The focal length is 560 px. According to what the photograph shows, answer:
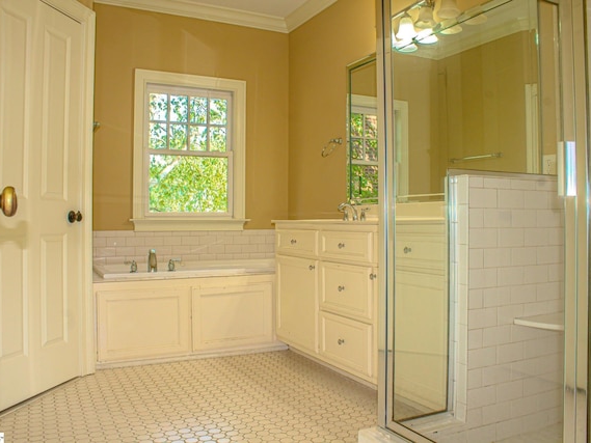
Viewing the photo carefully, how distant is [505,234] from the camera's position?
2048 millimetres

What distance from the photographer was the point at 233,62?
15.8 feet

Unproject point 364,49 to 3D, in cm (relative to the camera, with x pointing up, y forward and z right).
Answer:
(121, 390, 48)

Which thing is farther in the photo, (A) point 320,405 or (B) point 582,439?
(A) point 320,405

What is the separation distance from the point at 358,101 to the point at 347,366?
188cm

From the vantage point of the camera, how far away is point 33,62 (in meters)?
2.95

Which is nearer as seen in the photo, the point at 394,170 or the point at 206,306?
the point at 394,170

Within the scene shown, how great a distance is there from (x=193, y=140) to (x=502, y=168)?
3.07m

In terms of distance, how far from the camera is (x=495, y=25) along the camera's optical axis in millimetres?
2515

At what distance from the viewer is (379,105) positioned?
204cm

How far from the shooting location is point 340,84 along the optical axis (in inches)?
165

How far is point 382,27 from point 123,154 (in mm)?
2932

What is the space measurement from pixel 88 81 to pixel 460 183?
7.73ft

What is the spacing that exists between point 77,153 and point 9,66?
2.17 feet

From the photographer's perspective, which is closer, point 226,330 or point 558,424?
point 558,424

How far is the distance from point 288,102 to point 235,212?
113 cm

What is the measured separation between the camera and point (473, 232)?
2099mm

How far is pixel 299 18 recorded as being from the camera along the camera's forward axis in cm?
477

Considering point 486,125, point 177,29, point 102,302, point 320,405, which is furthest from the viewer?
point 177,29

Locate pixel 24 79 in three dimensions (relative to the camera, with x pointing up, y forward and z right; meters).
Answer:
(0.73, 2.89, -1.40)

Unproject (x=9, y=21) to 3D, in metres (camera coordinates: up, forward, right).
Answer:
(0.99, 2.78, -1.41)

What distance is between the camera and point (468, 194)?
213cm

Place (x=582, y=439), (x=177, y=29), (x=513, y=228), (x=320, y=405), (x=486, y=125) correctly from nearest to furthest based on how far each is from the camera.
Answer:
(x=582, y=439) → (x=513, y=228) → (x=486, y=125) → (x=320, y=405) → (x=177, y=29)
